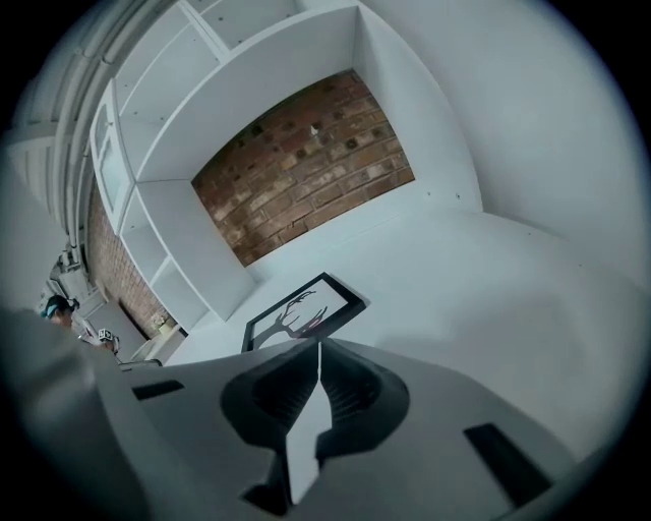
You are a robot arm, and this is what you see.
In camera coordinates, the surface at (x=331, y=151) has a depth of 18.2 inches.
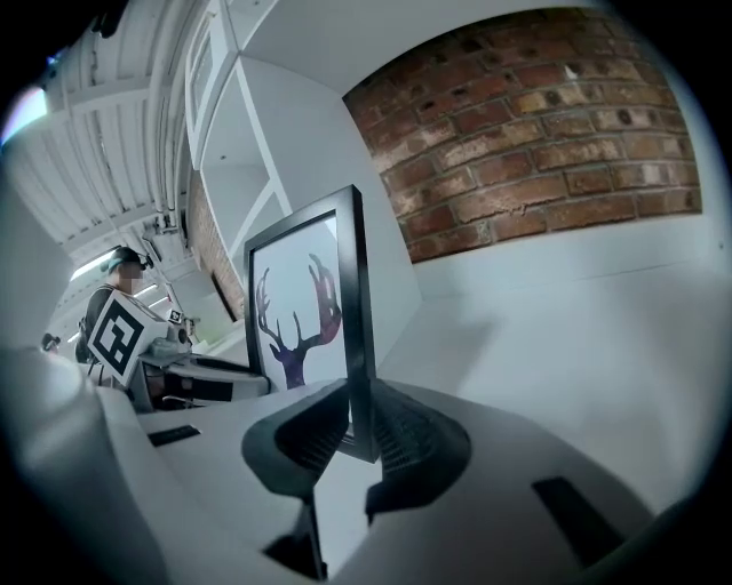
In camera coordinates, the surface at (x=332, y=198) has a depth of 4.6 inches.
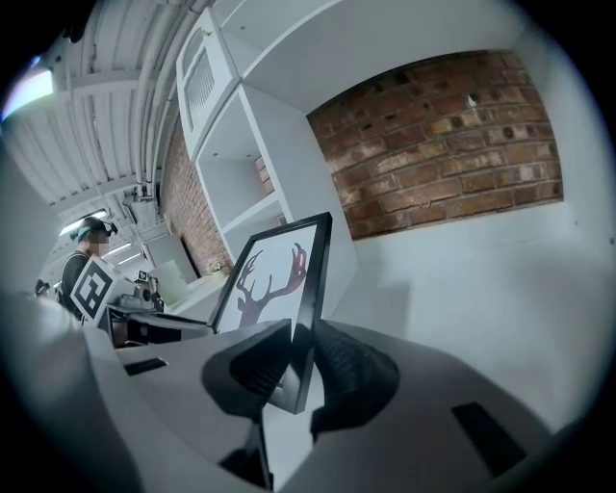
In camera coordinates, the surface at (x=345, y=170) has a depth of 17.1 inches.
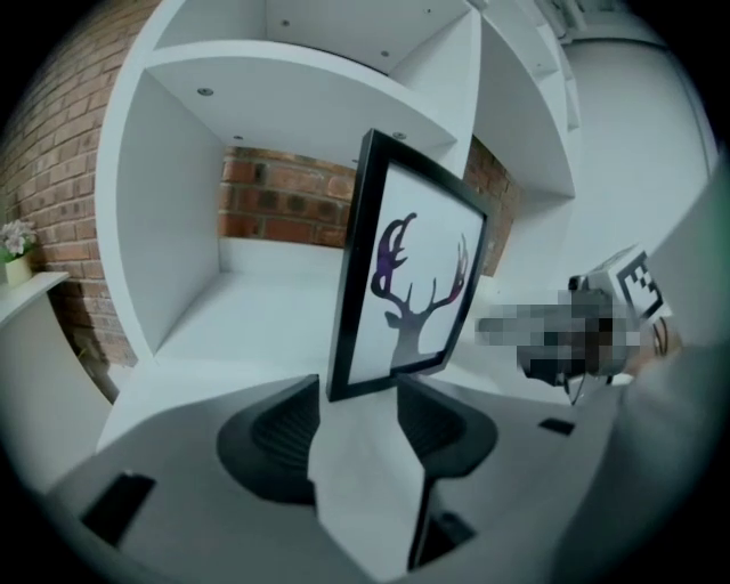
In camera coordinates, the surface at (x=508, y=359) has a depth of 9.6 inches.
